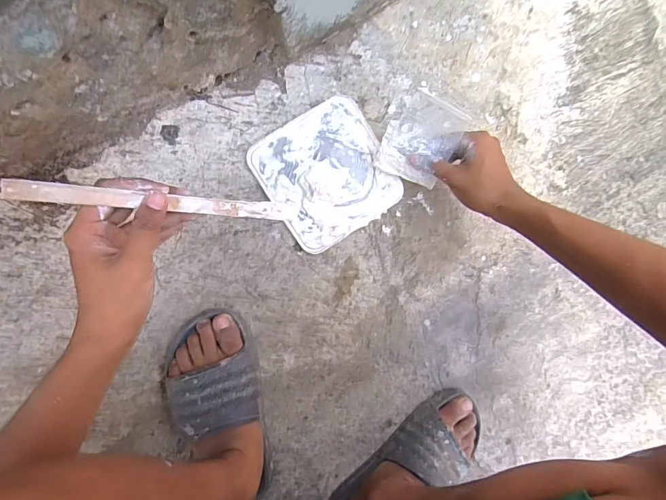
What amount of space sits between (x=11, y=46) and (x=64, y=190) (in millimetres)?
164

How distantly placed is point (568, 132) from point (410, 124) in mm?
314

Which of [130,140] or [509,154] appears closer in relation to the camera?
[130,140]

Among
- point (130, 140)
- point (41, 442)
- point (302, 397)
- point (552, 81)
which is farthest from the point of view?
point (552, 81)

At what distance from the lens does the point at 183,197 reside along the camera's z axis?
0.34m

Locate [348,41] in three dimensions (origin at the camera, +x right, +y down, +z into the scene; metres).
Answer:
(0.021, -0.274, 0.527)

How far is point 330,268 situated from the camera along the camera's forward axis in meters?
0.54

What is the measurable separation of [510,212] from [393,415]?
330mm

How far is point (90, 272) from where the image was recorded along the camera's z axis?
0.30 meters

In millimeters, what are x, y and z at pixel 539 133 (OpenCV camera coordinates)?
(313, -176, 606)

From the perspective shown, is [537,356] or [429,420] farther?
[537,356]

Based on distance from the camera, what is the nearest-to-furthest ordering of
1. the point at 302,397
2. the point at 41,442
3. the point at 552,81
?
the point at 41,442 → the point at 302,397 → the point at 552,81

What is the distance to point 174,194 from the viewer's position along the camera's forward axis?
0.34 metres

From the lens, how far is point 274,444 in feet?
1.78

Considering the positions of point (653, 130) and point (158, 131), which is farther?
point (653, 130)

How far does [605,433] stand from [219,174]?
721 millimetres

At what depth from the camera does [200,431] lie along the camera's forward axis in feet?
1.47

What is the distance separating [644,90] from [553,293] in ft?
1.20

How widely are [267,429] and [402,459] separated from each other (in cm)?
18.3

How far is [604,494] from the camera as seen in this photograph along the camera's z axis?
10.96 inches

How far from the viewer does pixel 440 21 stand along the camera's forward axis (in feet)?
1.79

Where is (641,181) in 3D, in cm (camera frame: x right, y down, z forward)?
(50.3, -11.2, 65.5)

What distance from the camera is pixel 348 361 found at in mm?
547
